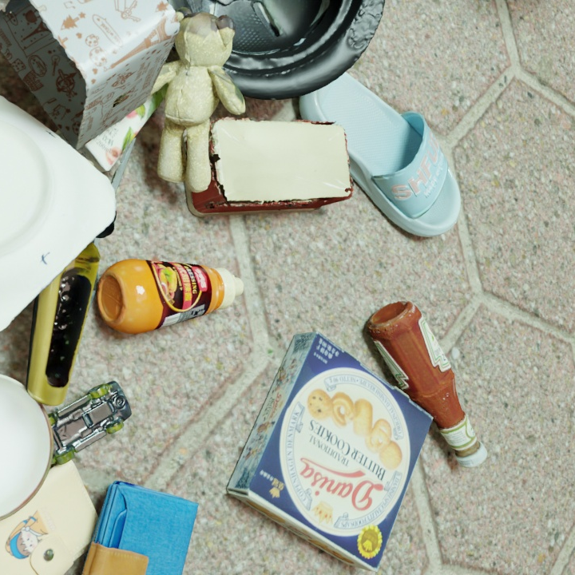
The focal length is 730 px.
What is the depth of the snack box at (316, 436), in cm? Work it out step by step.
Endpoints: (372, 372), (298, 535)
Actual size ~ 18.3 cm
Apparent size = sqrt((372 - 298)**2 + (535 - 372)**2) = 179 px
Depth = focal length * actual size / apparent size = 730 * 18.3 / 179 = 74.6 cm
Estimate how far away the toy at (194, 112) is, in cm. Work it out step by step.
Endpoints: (193, 15), (206, 190)
Actual size ~ 15.4 cm
Apparent size = sqrt((206 - 193)**2 + (190 - 15)**2) = 175 px
Depth = focal length * actual size / apparent size = 730 * 15.4 / 175 = 64.2 cm
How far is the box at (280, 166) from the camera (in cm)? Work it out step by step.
Endpoints: (186, 187), (351, 179)
Actual size ~ 16.5 cm
Apparent size = sqrt((351 - 186)**2 + (187 - 179)**2) = 165 px
Depth = focal length * actual size / apparent size = 730 * 16.5 / 165 = 73.0 cm
